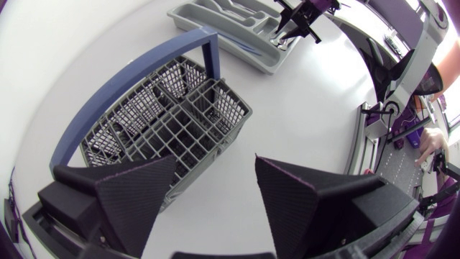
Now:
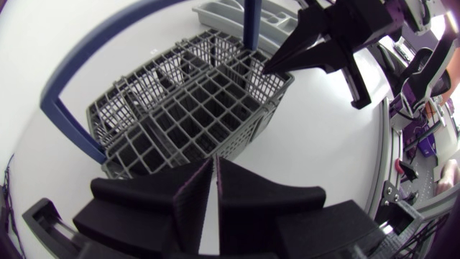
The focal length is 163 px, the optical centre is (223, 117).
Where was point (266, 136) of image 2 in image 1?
[231, 150]
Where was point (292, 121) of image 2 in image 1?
[258, 135]
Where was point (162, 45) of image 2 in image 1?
[139, 55]
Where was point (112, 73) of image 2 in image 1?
[94, 87]
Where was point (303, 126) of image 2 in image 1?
[268, 139]
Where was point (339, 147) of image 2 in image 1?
[304, 157]
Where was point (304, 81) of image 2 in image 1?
[275, 90]
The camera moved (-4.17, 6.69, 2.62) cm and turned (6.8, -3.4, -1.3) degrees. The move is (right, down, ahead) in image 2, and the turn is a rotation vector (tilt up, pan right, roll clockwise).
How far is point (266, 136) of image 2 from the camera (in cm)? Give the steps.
Match in image 1: (231, 150)
Lens distortion: small
Corrected for the turn = (231, 150) rotated by (-6.8, 3.4, 1.3) degrees = (240, 171)
Parallax in y = 171 - 136 = 35 px
Pixels from centre = 171 - 117 = 54 px
Depth = (focal length * move down - pixels from centre * move ahead) / parallax = (163 * 6.69 - 54 * 2.62) / 35 = (1090.47 - 141.48) / 35 = 948.99 / 35 = 27.1 cm
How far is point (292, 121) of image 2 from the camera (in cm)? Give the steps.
Match in image 1: (258, 135)
Lens distortion: too large to triangulate
Depth by eye ≈ 28.4 cm
